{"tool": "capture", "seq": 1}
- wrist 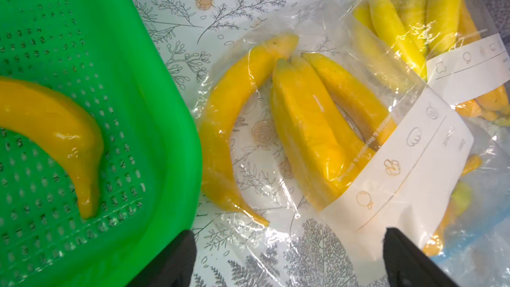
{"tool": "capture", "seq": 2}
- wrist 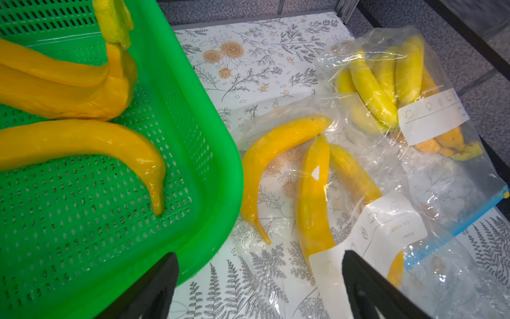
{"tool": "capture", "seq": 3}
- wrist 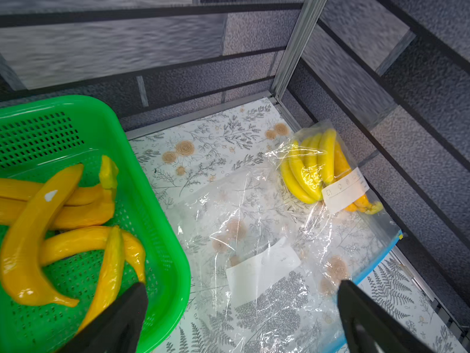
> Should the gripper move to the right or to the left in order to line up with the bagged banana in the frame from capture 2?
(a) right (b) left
a
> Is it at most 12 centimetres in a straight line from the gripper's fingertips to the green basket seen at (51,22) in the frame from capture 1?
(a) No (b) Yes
a
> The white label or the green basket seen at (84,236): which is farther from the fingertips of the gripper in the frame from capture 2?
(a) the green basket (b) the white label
b
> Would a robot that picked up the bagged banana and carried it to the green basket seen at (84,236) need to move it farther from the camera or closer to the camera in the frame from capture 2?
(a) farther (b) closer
b
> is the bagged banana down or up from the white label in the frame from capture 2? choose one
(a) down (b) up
b
